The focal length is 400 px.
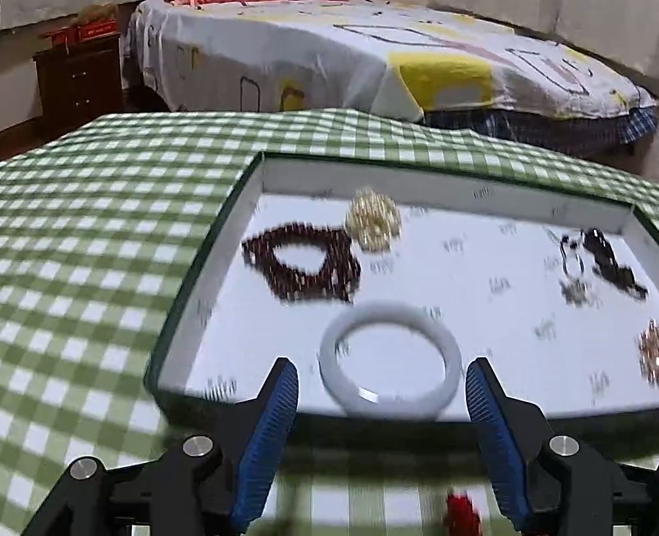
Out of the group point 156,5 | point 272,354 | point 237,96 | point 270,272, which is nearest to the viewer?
point 272,354

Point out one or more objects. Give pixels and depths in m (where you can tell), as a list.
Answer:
- white stone bangle (390, 360)
- shallow white tray (226, 265): 0.239 m

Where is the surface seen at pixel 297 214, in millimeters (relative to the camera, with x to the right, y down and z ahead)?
(-24, -39, 293)

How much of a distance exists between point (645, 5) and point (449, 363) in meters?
1.74

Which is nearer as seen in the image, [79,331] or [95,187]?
[79,331]

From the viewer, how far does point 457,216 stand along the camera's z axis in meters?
0.30

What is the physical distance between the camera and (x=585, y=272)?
25.9 centimetres

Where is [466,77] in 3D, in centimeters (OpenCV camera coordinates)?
(20.7, -30.1, 56.0)

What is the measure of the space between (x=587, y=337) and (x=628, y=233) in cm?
15.6

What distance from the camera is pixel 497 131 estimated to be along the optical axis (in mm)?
642

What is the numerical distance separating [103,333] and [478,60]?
0.65 meters

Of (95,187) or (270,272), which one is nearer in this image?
(270,272)

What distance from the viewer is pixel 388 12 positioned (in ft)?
4.33

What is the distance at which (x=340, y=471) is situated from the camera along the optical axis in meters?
0.15

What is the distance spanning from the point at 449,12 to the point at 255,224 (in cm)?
211.2

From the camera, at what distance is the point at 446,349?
19.6cm

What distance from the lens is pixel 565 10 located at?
1.30 metres

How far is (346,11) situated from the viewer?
1.18 m
